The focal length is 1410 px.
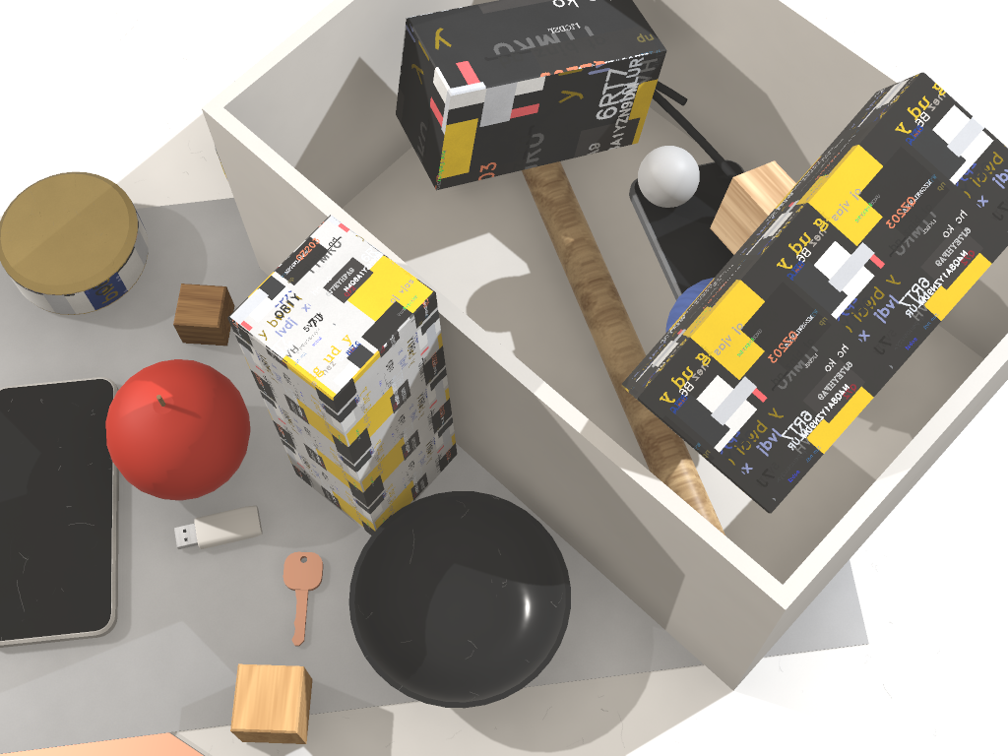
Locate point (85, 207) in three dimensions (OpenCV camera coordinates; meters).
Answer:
(-0.253, -0.103, 0.852)

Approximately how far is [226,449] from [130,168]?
238 mm

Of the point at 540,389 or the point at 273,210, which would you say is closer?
the point at 540,389

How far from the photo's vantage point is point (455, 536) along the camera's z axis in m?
0.790

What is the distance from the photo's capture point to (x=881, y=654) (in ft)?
2.523

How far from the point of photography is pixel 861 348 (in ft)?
2.025

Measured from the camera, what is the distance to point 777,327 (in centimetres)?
61.6

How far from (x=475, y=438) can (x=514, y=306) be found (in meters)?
0.108

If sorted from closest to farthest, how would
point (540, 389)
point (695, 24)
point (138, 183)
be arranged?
point (540, 389) < point (695, 24) < point (138, 183)

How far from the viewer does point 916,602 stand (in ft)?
2.560

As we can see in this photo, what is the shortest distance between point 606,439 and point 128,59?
1.593ft

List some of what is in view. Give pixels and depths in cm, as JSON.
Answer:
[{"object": "cube", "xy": [204, 314], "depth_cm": 82.9}, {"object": "plug", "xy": [220, 529], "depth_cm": 79.6}]

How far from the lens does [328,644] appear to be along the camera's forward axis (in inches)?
30.54

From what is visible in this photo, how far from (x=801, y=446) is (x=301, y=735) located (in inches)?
12.08

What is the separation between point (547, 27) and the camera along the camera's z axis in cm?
77.4

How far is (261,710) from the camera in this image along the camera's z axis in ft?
2.385

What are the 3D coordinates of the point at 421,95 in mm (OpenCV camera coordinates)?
(-45, -155, 773)
